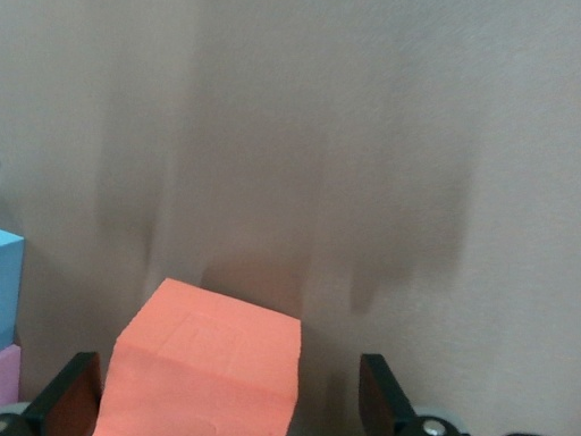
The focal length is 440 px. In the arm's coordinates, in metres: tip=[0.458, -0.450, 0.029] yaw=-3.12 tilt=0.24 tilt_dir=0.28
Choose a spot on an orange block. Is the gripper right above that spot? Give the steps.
Orange block: at (200, 395)
Going straight down, the gripper lands at: (230, 379)
Error right in the picture ≈ 0.000 m
Error up in the picture ≈ 0.012 m, ignoring height (the point only appears below the landing spot because of the viewpoint)
Picture right, in the arm's axes = (cos(yaw), sin(yaw)) = (cos(-3.12), sin(-3.12)) = (-1.000, -0.022)
Picture up, in the arm's axes = (-sin(yaw), cos(yaw)) = (0.022, -1.000)
Move = error right × picture right + error up × picture up = 0.000 × (-1.000, -0.022) + 0.012 × (0.022, -1.000) = (0.000, -0.012) m
Goal = tip + move = (0.458, -0.450) + (0.000, -0.012) = (0.458, -0.462) m
Distance to move = √(0.000² + (-0.012)²) = 0.012 m
Lined up (within 0.02 m)? 0.012 < 0.02, so yes
